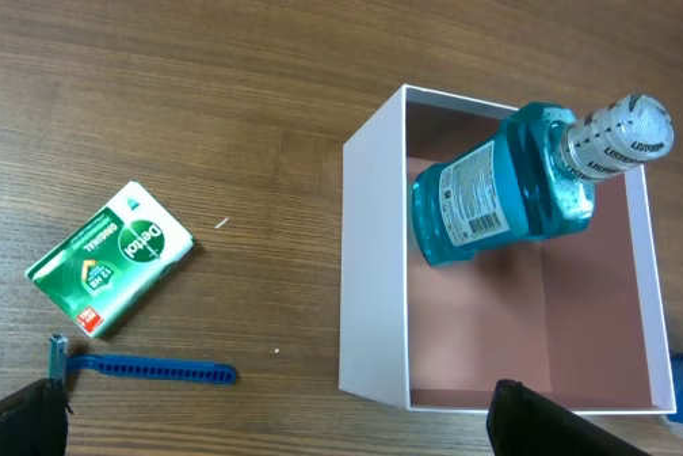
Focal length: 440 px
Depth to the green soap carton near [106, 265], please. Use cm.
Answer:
26.5 cm
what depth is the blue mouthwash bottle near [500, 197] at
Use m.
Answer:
0.260 m
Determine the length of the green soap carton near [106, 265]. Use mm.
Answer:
84 mm
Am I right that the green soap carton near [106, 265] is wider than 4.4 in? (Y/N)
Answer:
N
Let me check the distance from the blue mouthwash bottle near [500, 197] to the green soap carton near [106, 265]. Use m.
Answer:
0.239 m
